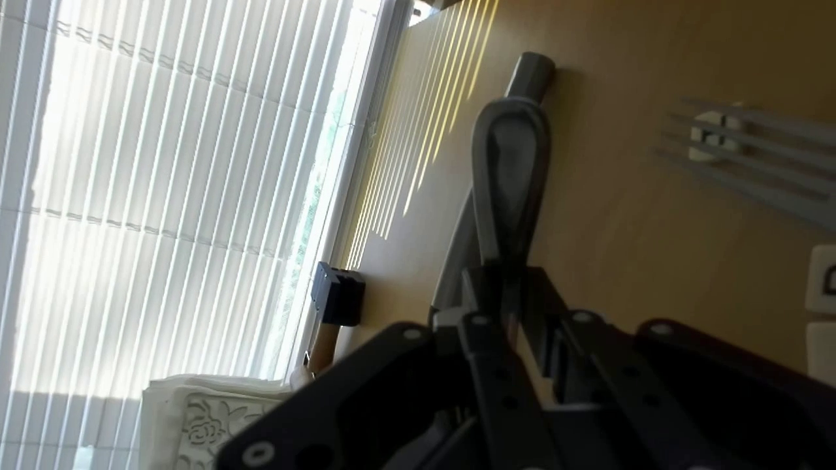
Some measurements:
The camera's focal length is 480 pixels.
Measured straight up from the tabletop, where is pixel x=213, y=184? 17.9 cm
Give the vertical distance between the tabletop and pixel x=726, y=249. 0.0 cm
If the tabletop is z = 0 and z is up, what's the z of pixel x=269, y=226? 10.0 cm
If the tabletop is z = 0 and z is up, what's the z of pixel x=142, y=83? 27.8 cm
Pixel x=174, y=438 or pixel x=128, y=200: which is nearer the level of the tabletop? pixel x=174, y=438
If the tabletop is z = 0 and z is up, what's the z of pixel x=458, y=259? 2.7 cm
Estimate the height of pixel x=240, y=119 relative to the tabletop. 16.6 cm
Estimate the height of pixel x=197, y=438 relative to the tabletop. 13.2 cm
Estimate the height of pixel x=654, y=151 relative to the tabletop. 0.0 cm
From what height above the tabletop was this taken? 15.7 cm
